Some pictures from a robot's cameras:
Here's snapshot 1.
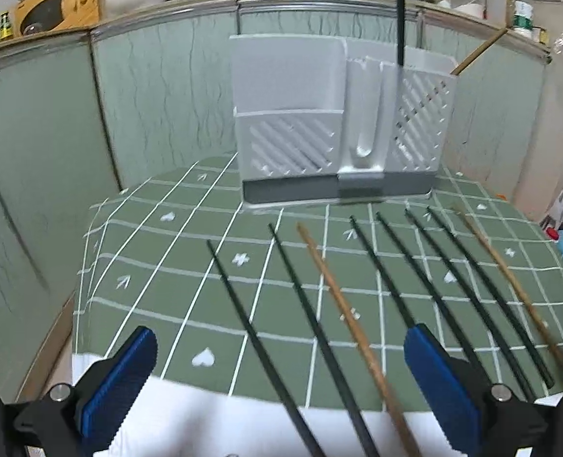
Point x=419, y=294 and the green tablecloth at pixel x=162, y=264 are 23cm apart.
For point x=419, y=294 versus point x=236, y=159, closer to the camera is point x=419, y=294.
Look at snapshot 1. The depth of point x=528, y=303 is 21cm.
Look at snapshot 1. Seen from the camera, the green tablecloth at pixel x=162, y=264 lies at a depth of 26cm.
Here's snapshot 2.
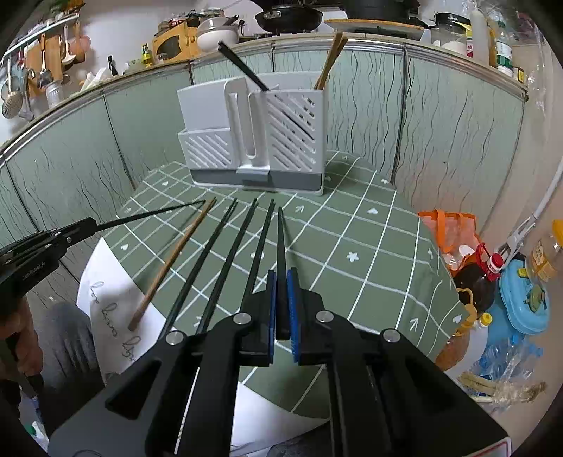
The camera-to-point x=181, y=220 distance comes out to 31cm.
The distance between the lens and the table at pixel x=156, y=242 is 28cm.
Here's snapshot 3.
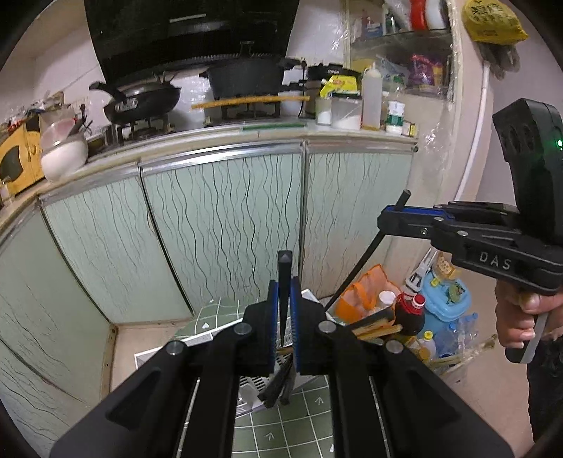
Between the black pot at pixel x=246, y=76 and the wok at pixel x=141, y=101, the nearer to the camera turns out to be the wok.
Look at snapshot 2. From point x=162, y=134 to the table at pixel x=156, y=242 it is 76cm.
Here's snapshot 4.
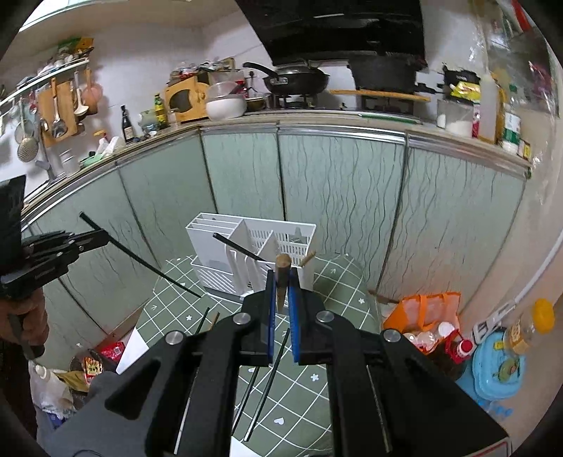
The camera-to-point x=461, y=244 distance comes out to 53cm.
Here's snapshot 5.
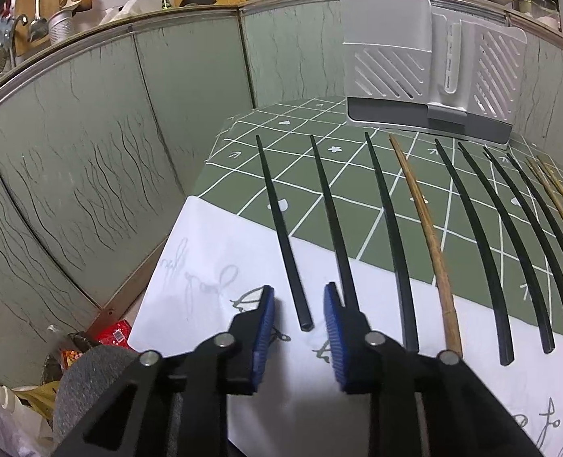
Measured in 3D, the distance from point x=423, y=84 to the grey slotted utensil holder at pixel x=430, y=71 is 2cm.
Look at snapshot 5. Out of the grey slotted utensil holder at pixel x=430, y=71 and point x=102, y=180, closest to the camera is the grey slotted utensil holder at pixel x=430, y=71.
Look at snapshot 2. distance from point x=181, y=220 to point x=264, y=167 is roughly 15cm
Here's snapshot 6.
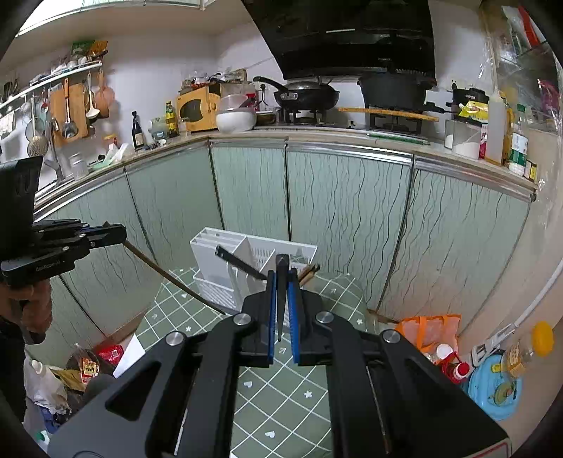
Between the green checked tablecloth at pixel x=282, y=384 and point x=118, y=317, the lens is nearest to the green checked tablecloth at pixel x=282, y=384.
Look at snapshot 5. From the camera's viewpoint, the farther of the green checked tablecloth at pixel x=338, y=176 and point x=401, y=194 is the green checked tablecloth at pixel x=338, y=176.
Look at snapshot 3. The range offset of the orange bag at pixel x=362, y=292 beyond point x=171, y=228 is 13cm.
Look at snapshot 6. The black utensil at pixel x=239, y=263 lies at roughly 32cm from the camera.
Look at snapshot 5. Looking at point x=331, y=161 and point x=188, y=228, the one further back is point x=331, y=161.
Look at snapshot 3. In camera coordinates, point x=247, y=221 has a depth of 65cm.
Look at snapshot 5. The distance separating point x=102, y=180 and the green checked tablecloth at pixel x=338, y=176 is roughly 61cm.
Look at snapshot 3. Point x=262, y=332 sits 8cm from the camera.
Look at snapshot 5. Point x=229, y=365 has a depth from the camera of 7cm.
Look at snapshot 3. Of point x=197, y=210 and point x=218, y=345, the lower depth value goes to point x=218, y=345.
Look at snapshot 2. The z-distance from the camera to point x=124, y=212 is 35cm.
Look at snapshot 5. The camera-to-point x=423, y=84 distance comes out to 22cm.
